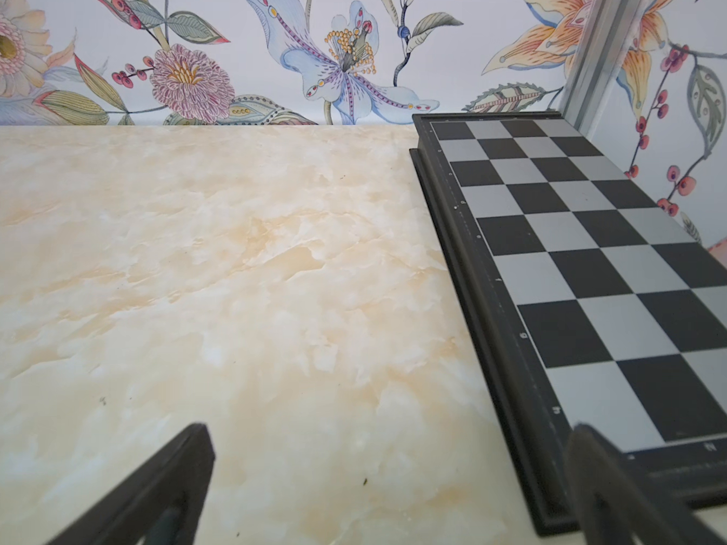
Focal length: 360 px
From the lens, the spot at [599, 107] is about 41.8 cm away.
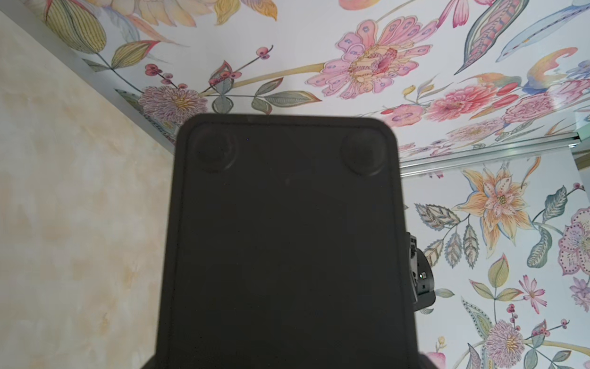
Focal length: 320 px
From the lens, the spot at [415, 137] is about 69.6 cm away.
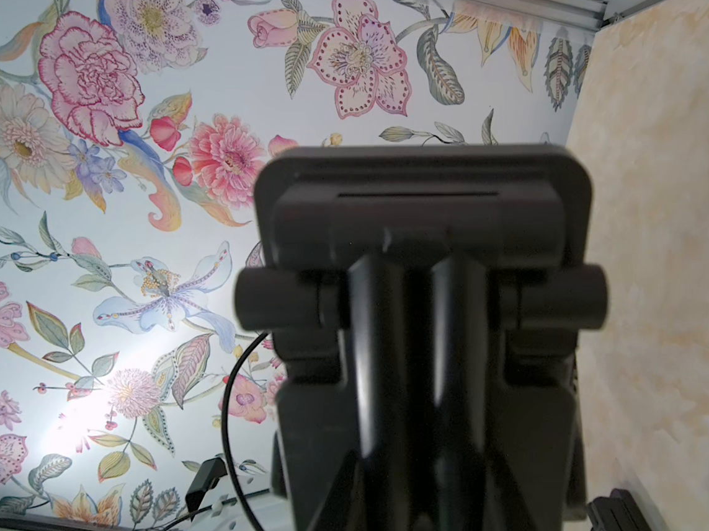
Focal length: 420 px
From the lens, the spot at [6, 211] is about 75.3 cm away.
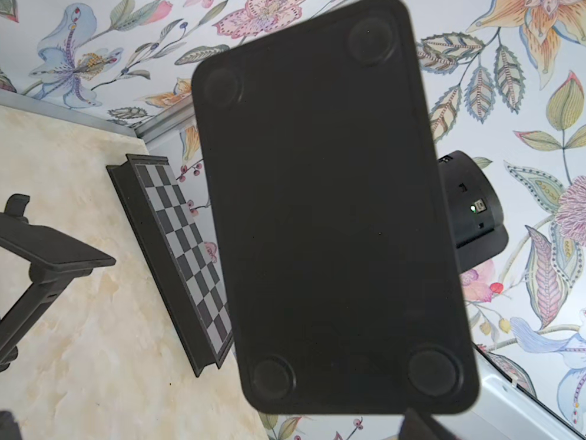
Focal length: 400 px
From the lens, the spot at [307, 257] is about 10.1 cm away.
